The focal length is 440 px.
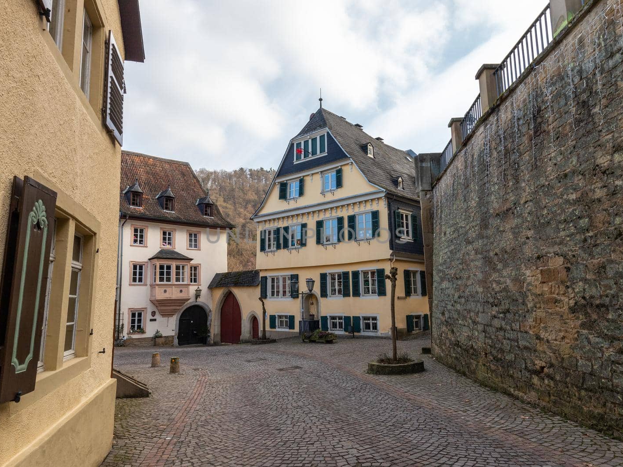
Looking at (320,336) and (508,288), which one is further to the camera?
(320,336)

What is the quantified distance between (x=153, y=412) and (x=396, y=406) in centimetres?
406

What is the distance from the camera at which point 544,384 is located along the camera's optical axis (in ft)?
21.5

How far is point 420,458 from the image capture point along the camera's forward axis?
4.82 meters

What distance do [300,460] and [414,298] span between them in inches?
679

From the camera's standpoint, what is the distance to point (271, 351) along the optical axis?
1731 cm

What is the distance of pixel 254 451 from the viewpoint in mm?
5268

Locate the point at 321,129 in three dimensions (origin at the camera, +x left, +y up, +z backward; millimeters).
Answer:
(-521, 5654, -23807)

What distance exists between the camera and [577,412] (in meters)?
5.77

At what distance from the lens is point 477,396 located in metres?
7.73

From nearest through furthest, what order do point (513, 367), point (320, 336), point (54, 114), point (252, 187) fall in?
point (54, 114)
point (513, 367)
point (320, 336)
point (252, 187)

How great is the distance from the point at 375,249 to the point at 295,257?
5.08 metres

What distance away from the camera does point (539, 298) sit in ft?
22.3

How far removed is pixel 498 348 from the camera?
8125 mm

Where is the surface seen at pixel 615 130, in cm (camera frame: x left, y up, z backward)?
(-358, 121, -521)

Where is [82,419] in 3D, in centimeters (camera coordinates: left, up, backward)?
(227, -184, -431)

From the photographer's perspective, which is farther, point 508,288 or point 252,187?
point 252,187

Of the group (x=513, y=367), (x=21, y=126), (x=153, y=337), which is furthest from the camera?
(x=153, y=337)

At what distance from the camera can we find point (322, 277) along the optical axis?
22.5m

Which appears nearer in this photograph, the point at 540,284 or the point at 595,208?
the point at 595,208

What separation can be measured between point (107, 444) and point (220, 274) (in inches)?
882

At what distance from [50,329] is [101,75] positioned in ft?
10.7

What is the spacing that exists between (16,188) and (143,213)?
76.5ft
